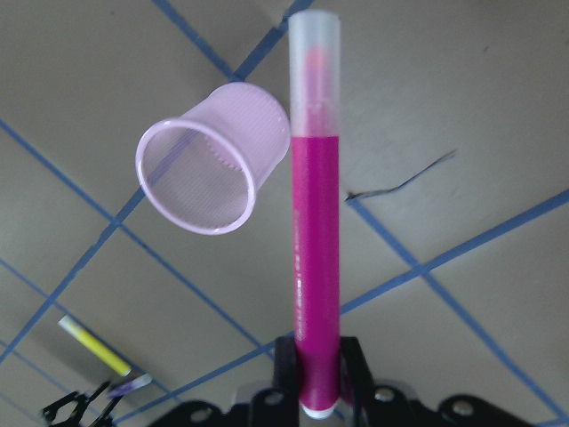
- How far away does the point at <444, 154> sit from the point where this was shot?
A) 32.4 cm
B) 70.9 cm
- A
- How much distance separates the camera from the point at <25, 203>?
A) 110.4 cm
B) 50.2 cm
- B
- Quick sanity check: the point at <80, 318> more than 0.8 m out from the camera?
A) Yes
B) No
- B
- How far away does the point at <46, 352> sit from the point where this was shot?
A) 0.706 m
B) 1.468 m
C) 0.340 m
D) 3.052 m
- A
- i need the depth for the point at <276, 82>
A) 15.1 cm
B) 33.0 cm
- B
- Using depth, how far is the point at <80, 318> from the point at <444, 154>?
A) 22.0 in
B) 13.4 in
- A
